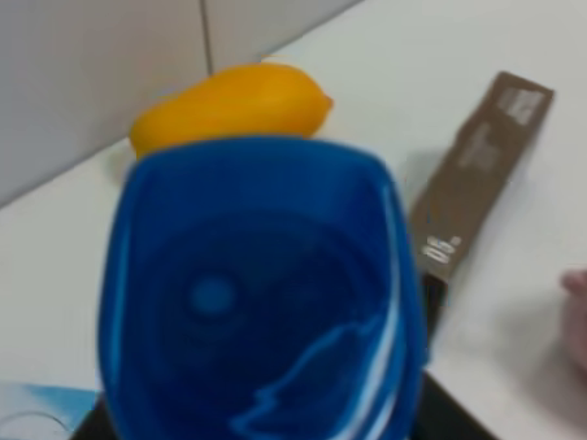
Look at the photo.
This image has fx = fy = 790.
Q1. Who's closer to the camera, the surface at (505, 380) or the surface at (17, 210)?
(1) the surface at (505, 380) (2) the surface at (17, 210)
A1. (1) the surface at (505, 380)

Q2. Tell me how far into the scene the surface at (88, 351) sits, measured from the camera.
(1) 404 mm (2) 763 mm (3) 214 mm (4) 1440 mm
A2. (1) 404 mm

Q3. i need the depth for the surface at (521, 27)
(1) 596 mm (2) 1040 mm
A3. (1) 596 mm

